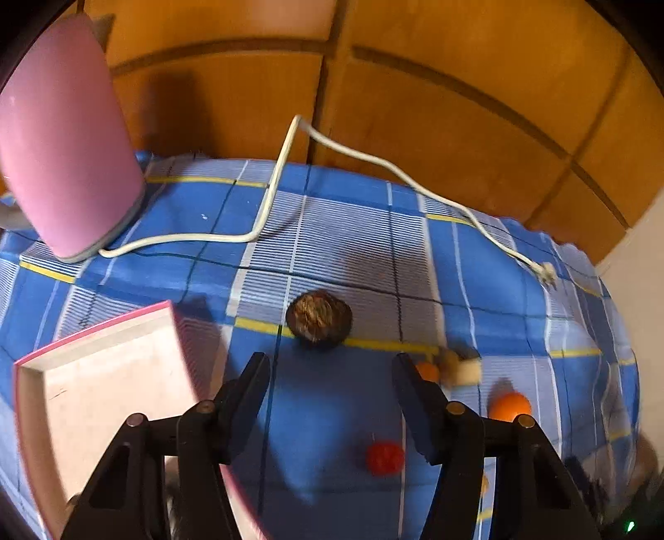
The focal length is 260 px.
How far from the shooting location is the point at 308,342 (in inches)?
6.60

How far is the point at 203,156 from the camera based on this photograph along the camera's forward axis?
0.905 feet

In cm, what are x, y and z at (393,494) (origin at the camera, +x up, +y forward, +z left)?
(-14.2, 13.1, -4.3)

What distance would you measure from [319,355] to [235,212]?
0.156m

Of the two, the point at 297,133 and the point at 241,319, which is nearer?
the point at 241,319

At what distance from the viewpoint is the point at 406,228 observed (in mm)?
263

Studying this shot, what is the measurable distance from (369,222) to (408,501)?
25.6cm

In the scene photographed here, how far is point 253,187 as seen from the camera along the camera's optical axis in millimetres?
249

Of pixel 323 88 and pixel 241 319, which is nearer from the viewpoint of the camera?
pixel 241 319

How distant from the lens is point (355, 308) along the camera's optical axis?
203 millimetres

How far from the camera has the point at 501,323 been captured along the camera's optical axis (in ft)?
0.748

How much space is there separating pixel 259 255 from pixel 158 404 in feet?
0.471

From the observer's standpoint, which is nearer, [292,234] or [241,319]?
[241,319]

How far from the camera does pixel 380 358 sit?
185mm

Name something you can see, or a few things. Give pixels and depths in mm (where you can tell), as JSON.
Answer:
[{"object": "dark wrinkled fruit", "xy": [318, 318], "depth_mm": 169}, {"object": "pale chunk", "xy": [465, 366], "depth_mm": 165}, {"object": "pink-rimmed tray", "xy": [100, 374]}, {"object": "pink kettle", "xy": [62, 146]}, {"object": "carrot", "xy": [428, 371], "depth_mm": 169}, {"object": "red tomato", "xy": [385, 457], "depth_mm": 130}]

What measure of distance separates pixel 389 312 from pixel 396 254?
2.67 inches

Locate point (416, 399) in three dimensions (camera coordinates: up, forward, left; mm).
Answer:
(-38, 79, -29)

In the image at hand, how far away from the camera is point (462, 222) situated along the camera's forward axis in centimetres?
27.0
